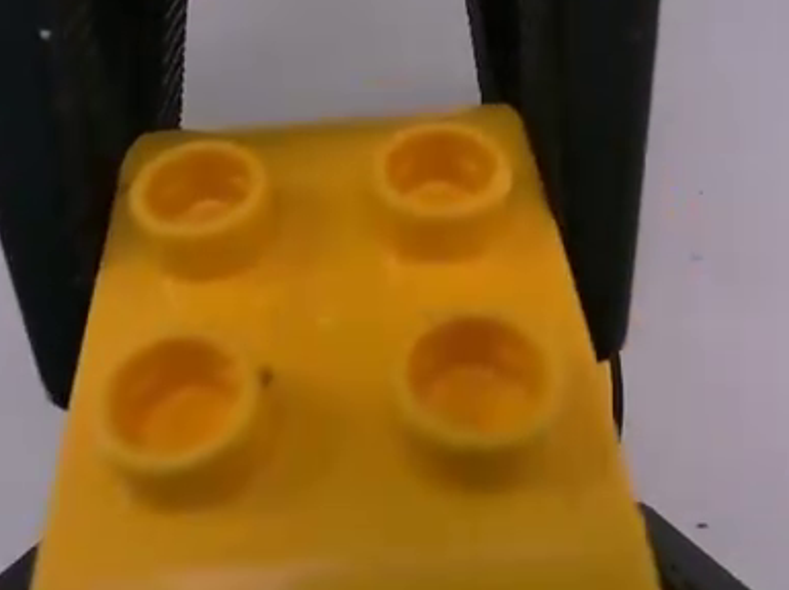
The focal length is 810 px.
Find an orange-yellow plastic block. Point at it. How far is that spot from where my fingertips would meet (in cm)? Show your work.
Where the fingertips would meet: at (358, 556), depth ≈ 9.5 cm
Orange-yellow plastic block: at (343, 517), depth ≈ 4.8 cm
Forward = object depth - fingertip depth = 4.8 - 9.5 = -4.7 cm
Right of the fingertips ≈ -0.1 cm
Down from the fingertips ≈ -1.9 cm
Straight-line distance = sqrt(forward^2 + right^2 + down^2) = sqrt((-4.7)^2 + (-0.1)^2 + (-1.9)^2) = 5.1 cm
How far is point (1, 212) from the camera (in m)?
0.067
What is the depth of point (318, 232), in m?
0.063
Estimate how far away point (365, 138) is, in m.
0.071
